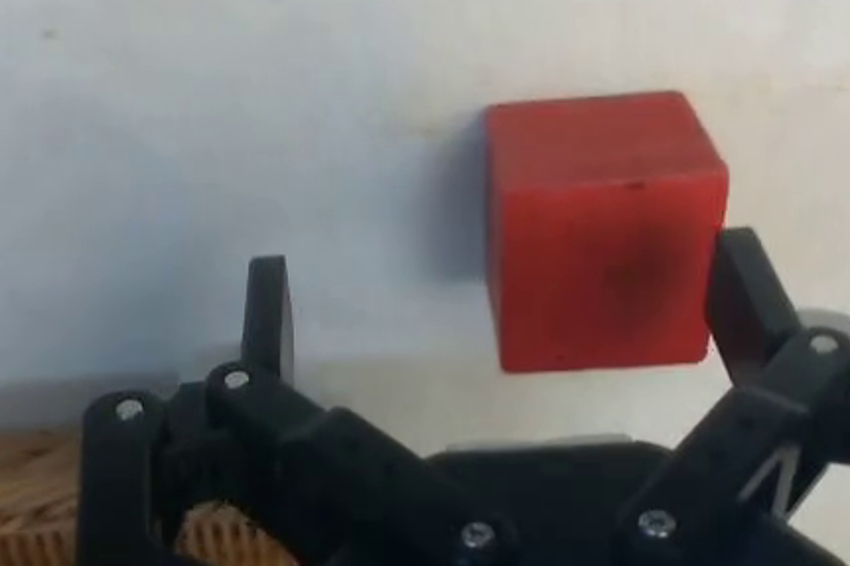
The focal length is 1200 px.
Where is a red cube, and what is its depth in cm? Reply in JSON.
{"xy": [602, 229], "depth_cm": 26.0}
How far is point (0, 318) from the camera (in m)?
0.34
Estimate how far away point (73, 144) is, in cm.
30.4
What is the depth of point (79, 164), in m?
0.31
